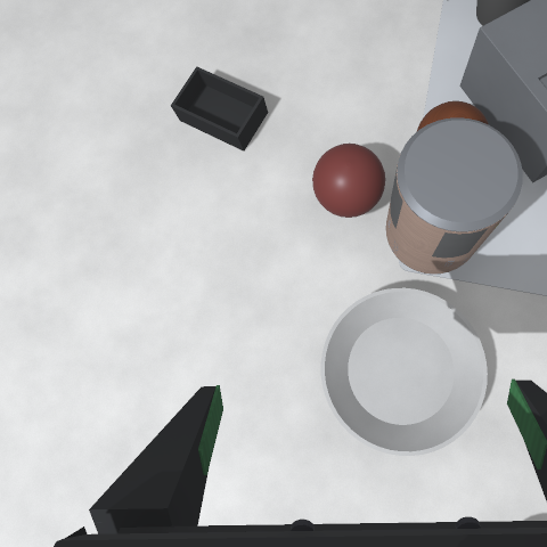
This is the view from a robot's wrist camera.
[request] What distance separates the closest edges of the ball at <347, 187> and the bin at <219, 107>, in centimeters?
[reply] 7 cm
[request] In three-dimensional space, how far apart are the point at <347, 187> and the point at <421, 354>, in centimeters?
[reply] 14 cm
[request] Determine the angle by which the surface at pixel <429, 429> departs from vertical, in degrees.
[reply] 43 degrees
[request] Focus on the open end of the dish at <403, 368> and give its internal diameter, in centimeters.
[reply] 11 cm
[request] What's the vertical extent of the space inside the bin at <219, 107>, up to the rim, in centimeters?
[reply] 2 cm
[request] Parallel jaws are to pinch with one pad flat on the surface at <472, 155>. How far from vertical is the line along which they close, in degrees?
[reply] 0 degrees
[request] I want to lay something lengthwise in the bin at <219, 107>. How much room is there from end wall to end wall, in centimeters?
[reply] 6 cm
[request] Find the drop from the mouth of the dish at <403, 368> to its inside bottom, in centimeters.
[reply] 2 cm
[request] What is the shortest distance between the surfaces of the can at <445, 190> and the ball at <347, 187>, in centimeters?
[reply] 1 cm
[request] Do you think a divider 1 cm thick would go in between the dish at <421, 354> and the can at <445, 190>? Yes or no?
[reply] yes
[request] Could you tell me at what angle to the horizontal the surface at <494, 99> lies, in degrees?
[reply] 90 degrees
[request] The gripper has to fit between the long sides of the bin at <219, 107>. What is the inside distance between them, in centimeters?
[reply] 4 cm
